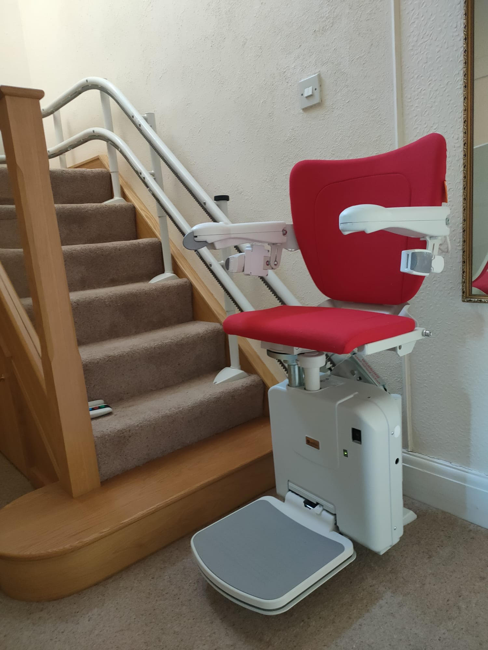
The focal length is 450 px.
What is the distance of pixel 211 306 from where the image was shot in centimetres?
223

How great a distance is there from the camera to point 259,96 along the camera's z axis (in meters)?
1.87

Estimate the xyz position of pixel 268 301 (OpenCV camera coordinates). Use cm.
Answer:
(11, -10, 202)

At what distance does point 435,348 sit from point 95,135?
2170 mm

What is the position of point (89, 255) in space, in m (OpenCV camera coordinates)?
(-0.76, -0.34, 2.22)

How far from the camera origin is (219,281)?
1.91 meters

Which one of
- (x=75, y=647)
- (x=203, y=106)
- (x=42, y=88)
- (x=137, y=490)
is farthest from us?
(x=42, y=88)

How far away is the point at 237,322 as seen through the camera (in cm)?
123

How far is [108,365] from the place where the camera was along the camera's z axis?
1.77m

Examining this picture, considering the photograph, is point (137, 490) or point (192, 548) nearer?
point (192, 548)

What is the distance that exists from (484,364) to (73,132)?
3186 millimetres

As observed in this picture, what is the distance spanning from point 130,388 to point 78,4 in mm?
2641

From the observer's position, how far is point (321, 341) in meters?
0.98

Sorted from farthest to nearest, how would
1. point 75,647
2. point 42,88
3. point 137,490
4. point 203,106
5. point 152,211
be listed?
1. point 42,88
2. point 152,211
3. point 203,106
4. point 137,490
5. point 75,647

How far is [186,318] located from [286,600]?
149cm

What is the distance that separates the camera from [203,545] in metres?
1.22

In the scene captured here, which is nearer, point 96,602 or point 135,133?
point 96,602

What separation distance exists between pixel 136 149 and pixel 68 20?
1.24 m

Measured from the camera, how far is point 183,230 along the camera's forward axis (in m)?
2.03

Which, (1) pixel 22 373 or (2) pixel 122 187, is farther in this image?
(2) pixel 122 187

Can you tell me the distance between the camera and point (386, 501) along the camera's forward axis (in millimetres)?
1153

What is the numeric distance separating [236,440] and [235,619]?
0.70 m

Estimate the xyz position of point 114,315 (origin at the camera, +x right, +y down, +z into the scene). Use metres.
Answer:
(-0.58, -0.04, 2.05)
